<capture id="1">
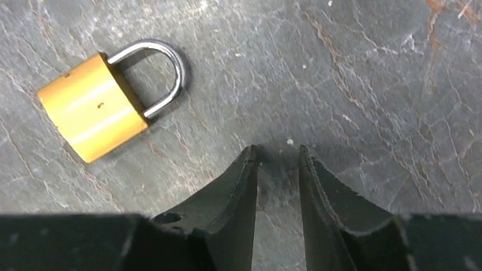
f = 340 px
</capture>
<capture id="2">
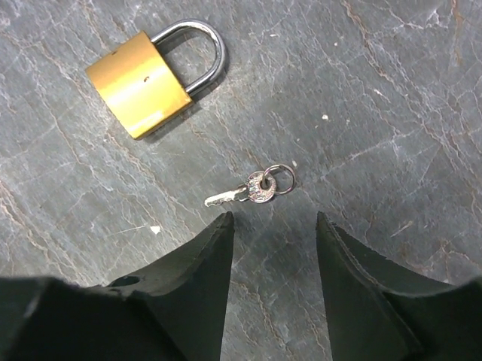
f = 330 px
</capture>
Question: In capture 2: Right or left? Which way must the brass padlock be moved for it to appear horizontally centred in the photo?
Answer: right

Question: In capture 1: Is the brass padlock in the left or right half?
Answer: left

